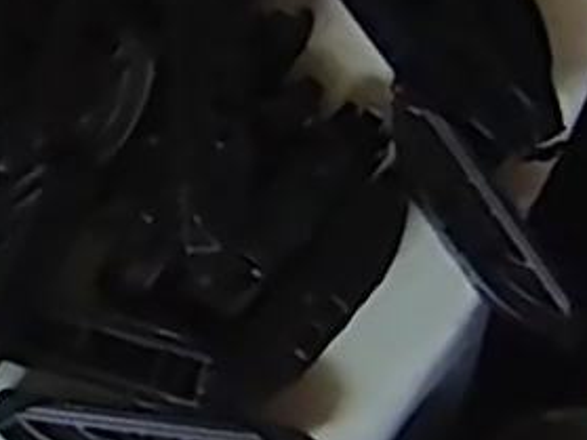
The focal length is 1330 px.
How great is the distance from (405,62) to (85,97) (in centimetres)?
9.2

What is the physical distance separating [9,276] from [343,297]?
0.09m

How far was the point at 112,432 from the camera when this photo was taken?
1.080ft

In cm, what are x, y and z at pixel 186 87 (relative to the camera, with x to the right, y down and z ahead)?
(-2.7, -3.3, 33.1)

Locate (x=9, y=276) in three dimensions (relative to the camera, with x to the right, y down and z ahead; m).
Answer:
(-0.069, 0.014, 0.320)

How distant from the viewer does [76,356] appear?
327 millimetres

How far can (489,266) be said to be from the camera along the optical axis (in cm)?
34.9

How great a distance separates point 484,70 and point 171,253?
0.09 metres

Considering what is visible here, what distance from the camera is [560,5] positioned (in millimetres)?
372

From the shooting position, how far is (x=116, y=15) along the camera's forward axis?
332 millimetres

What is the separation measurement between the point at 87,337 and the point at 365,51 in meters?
0.11

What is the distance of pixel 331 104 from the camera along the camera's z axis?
360mm

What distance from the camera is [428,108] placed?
1.171 feet

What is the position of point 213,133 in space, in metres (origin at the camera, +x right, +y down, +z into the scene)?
(-0.020, -0.021, 0.325)

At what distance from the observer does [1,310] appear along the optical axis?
1.055ft

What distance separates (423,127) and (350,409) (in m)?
0.08

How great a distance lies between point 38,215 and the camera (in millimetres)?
319
